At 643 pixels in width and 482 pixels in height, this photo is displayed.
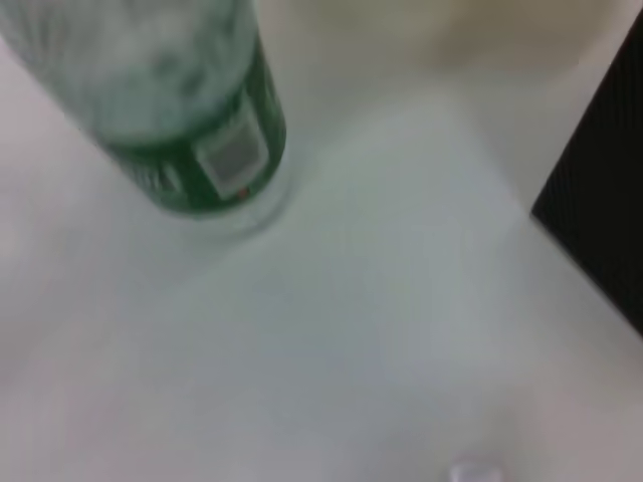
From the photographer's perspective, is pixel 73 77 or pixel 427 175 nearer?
pixel 73 77

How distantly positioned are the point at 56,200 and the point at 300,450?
141 mm

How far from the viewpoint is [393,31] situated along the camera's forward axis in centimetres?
26.2

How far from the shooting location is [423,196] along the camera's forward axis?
0.238m

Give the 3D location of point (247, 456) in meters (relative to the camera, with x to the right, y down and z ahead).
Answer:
(-0.028, 0.075, 0.214)

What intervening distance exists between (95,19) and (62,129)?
14.4 cm

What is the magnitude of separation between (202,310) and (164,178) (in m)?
0.066

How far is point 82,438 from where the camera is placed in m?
0.221

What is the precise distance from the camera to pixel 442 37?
0.259m

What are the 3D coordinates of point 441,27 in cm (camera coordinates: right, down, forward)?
(4.8, -9.1, 26.0)

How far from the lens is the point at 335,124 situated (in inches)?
9.89

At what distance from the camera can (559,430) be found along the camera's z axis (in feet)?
0.679

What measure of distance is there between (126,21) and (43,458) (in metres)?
0.162

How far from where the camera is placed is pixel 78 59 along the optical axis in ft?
0.459

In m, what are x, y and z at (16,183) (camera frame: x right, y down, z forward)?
(-0.130, -0.025, 0.257)

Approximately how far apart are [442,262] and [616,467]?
8.8 centimetres

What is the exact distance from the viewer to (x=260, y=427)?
0.216 metres

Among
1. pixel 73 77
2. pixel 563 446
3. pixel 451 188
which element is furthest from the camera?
pixel 451 188

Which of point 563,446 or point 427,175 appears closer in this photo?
point 563,446

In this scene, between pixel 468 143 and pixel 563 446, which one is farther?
pixel 468 143

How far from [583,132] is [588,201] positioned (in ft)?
0.093

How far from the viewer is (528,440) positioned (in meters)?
0.207

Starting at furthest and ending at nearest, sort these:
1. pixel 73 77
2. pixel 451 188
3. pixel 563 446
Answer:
pixel 451 188 > pixel 563 446 > pixel 73 77
